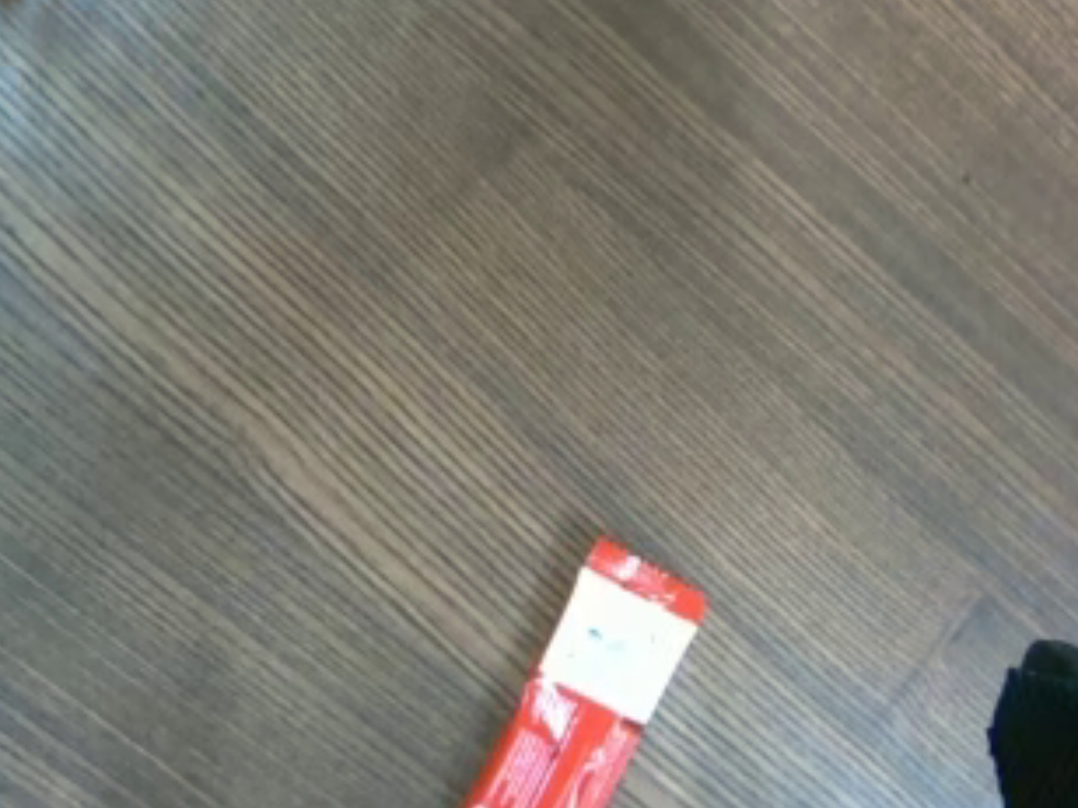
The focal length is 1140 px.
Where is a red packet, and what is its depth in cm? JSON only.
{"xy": [628, 624], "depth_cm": 25.5}
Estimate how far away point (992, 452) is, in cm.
28.5
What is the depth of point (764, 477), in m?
0.272
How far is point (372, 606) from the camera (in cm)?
25.0
